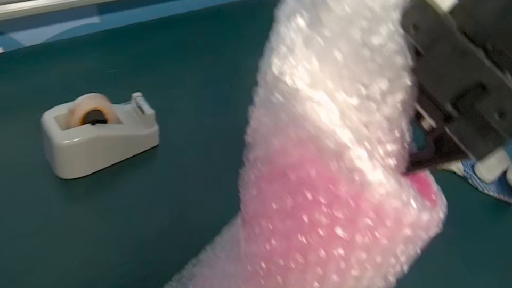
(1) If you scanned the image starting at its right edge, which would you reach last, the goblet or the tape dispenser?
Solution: the tape dispenser
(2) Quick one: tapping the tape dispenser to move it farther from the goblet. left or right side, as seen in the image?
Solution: right
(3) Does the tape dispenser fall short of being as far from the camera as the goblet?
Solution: no
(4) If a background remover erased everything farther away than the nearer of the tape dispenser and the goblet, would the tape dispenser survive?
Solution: no
